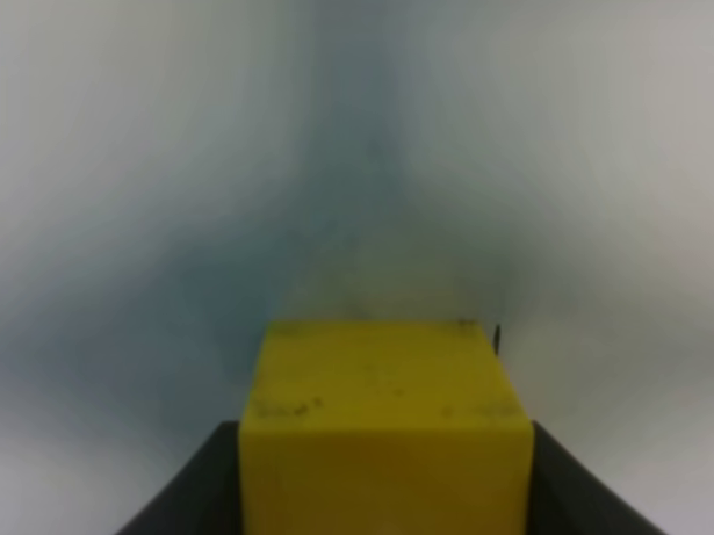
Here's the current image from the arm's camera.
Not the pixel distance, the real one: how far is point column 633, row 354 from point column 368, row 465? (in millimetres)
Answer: Around 65 mm
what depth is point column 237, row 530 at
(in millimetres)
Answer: Around 102 mm
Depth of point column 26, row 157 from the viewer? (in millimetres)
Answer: Around 121 mm
